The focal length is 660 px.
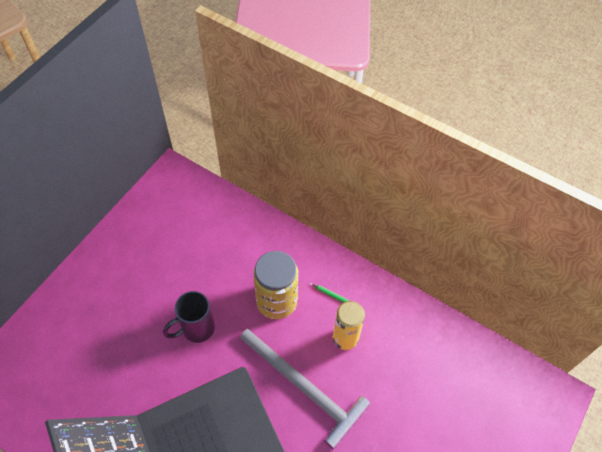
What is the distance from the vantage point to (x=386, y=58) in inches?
105.92

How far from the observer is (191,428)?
1.234 m

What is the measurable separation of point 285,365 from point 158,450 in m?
0.282

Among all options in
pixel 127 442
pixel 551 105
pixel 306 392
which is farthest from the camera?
pixel 551 105

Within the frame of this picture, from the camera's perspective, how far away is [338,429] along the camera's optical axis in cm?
122.4

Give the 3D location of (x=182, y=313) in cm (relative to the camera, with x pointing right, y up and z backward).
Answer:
(-23.8, -17.4, -131.1)

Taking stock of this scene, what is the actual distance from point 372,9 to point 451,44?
1.251 feet

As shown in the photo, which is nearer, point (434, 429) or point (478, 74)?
point (434, 429)

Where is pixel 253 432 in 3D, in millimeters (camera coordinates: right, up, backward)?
(-89, -389, -1233)

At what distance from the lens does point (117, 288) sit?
1389mm

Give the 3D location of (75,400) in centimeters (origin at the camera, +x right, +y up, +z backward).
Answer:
(-43.7, -33.8, -127.0)

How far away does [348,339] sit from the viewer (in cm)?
127.2

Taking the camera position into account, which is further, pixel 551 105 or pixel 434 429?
pixel 551 105

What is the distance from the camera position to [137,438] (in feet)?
3.968

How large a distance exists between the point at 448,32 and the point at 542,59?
15.81 inches

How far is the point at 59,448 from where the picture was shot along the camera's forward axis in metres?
1.052

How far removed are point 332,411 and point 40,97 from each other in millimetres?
771

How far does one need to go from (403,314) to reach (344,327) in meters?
0.197

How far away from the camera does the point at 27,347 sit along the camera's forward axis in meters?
1.321

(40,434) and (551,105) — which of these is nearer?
(40,434)

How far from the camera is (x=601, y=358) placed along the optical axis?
2.064m

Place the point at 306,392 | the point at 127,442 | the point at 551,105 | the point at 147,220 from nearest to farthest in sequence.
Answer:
the point at 127,442
the point at 306,392
the point at 147,220
the point at 551,105

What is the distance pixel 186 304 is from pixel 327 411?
1.138ft
